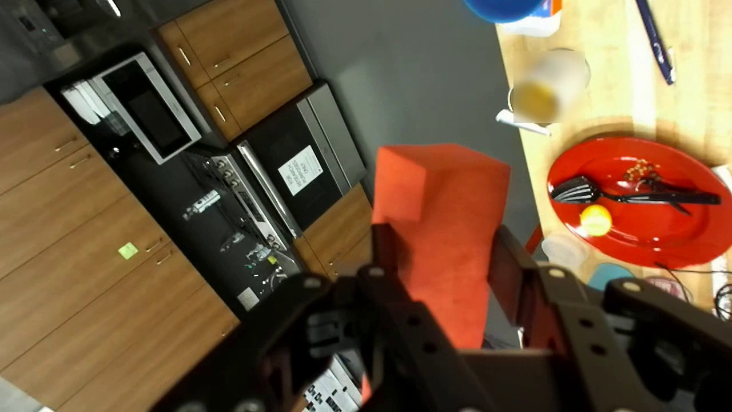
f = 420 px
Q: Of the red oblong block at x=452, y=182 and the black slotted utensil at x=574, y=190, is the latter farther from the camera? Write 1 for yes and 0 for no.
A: 1
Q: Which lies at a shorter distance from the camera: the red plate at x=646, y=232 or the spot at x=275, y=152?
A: the red plate at x=646, y=232
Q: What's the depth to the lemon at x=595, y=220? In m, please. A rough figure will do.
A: Roughly 0.70 metres from the viewpoint.
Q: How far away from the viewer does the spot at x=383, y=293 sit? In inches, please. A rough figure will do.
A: I'd say 4 inches.
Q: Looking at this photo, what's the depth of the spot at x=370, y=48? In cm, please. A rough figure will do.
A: Roughly 235 centimetres from the viewpoint.
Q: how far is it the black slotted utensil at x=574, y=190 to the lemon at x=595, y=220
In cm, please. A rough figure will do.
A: About 6 centimetres apart.
